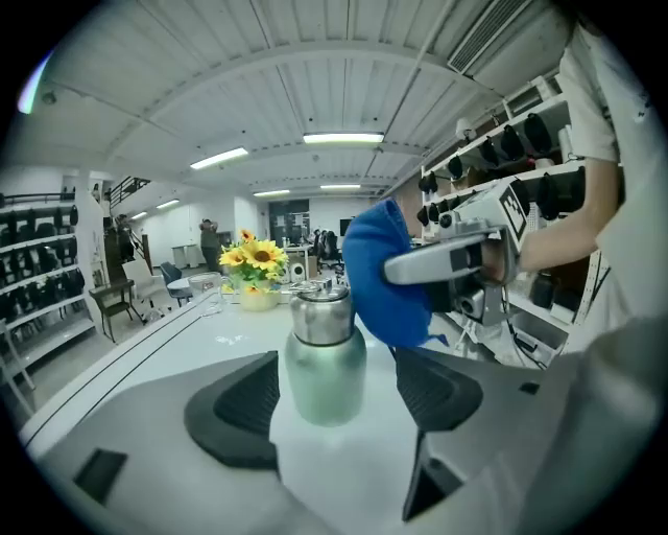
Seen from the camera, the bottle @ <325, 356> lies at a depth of 10.6cm.
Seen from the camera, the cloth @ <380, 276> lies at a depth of 14.2cm.
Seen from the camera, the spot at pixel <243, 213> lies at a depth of 431.5cm.
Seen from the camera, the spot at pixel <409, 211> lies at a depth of 368.2cm.
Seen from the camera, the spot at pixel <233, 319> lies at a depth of 31.7cm.
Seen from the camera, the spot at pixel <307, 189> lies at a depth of 475.8cm.
